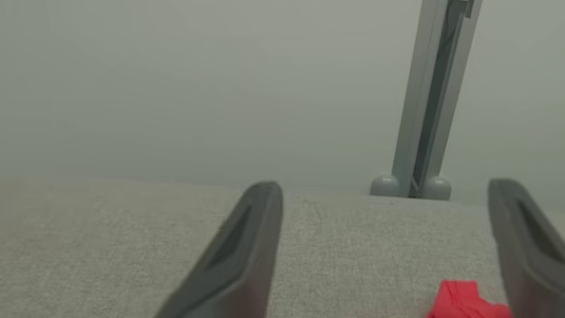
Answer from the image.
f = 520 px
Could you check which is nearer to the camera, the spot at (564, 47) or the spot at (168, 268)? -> the spot at (168, 268)
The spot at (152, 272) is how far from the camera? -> about 31.0 cm
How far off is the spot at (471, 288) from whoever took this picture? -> about 26.7 cm
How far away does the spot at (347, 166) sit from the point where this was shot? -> about 69.2 cm
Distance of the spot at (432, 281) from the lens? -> about 30.5 cm
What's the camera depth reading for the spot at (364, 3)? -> about 59.5 cm
